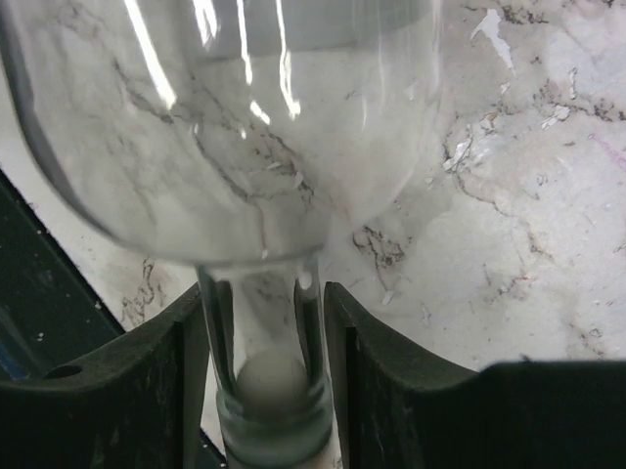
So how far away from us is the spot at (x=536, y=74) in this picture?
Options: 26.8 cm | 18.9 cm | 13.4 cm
13.4 cm
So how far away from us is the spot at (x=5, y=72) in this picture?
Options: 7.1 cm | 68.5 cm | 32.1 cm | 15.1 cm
15.1 cm
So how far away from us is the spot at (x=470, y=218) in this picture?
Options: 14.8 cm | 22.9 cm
14.8 cm
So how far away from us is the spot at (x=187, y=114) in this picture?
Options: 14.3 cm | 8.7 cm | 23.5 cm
14.3 cm
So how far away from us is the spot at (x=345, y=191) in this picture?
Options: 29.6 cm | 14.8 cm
14.8 cm
